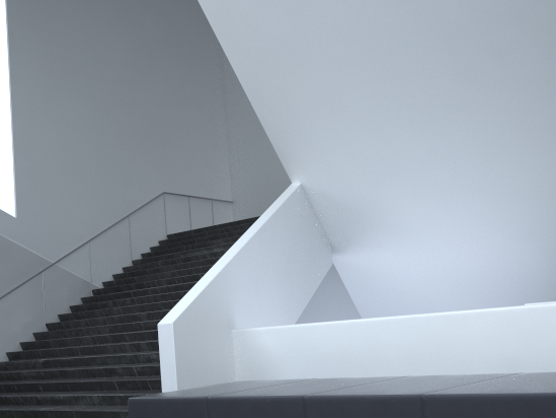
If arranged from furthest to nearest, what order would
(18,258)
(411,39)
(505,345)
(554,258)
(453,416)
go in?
(18,258) → (554,258) → (411,39) → (505,345) → (453,416)

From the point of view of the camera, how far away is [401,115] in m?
13.6

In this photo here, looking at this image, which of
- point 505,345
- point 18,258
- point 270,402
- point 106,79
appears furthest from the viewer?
point 106,79

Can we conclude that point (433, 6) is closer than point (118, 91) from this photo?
Yes

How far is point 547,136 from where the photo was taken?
12.1m

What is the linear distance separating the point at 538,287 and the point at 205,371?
6424mm

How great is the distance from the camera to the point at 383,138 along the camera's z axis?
1438 centimetres

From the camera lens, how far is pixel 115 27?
22.4 meters

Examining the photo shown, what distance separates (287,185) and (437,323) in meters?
14.2

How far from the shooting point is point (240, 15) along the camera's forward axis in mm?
13829

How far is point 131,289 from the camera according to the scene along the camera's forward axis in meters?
19.4

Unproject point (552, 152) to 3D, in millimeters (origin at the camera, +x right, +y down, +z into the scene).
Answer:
(3825, -783, 12367)

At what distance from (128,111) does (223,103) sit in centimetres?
465

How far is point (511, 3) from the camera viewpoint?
1059cm

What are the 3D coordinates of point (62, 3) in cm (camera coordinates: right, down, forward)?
(-494, -470, 2077)

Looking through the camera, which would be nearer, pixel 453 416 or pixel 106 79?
pixel 453 416

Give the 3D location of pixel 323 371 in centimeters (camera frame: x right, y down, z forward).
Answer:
(61, 217, 1200)

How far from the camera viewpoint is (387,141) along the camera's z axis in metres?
14.4

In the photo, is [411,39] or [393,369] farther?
[411,39]

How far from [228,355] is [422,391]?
678cm

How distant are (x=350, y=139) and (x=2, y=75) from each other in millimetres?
8289

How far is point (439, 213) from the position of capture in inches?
602

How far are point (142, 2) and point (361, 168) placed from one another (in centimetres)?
1056
